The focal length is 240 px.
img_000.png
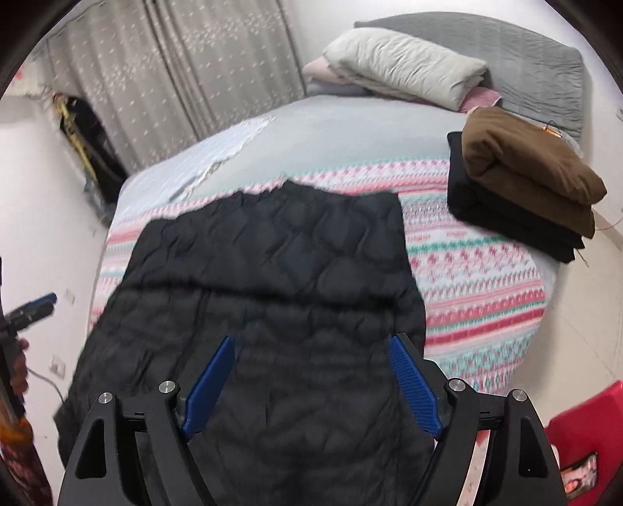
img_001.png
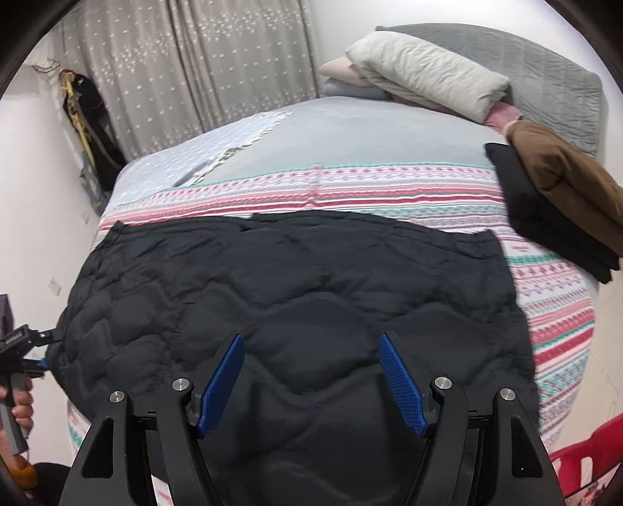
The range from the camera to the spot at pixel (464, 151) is 52 centimetres.
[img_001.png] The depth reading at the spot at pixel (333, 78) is 124 centimetres.
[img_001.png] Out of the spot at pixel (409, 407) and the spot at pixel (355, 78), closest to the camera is the spot at pixel (409, 407).
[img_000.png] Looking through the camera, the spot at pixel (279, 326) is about 28 centimetres away.
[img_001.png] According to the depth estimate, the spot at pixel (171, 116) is 141 centimetres from the camera.
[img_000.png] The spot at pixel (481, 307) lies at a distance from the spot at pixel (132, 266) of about 61 centimetres.
